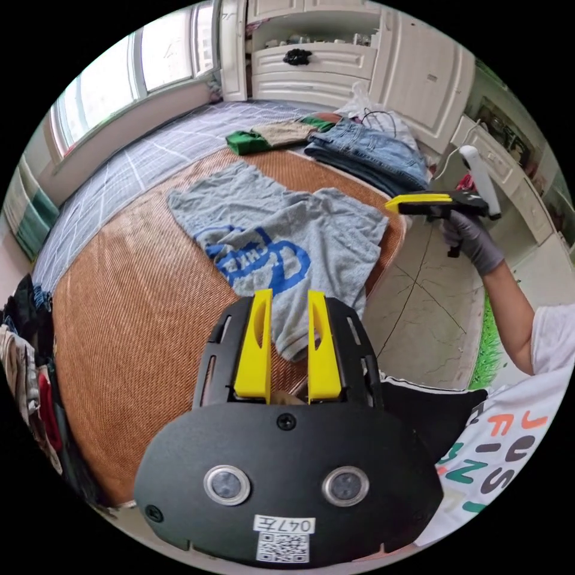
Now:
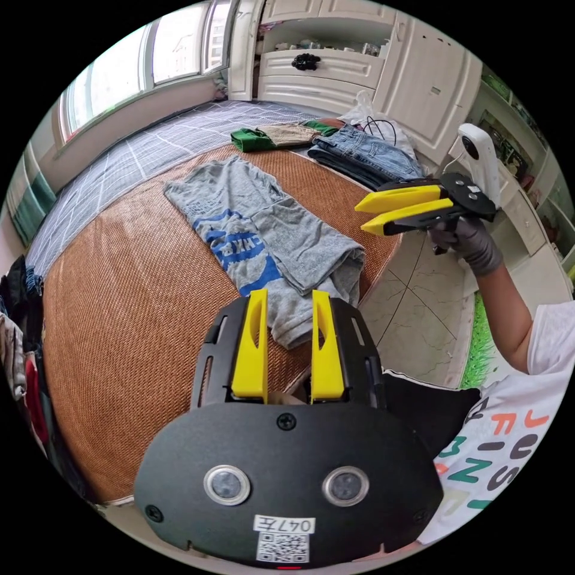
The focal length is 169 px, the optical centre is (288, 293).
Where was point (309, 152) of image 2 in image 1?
[306, 150]
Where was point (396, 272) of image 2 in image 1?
[403, 267]
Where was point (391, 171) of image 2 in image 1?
[391, 165]
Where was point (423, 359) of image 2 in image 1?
[432, 355]
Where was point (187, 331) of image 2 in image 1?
[188, 345]
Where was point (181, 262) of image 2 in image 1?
[180, 275]
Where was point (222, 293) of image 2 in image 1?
[220, 306]
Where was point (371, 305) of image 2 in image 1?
[377, 303]
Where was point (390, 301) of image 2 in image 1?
[398, 297]
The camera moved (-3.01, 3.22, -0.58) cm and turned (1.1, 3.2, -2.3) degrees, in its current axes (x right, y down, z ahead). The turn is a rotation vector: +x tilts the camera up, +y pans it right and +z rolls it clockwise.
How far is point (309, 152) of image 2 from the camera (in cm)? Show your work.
Match in image 1: (306, 150)
Lens distortion: too large to triangulate
Depth by eye ≈ 68.6 cm
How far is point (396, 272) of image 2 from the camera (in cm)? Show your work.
Match in image 1: (403, 267)
Lens distortion: too large to triangulate
Depth by eye ≈ 162.8 cm
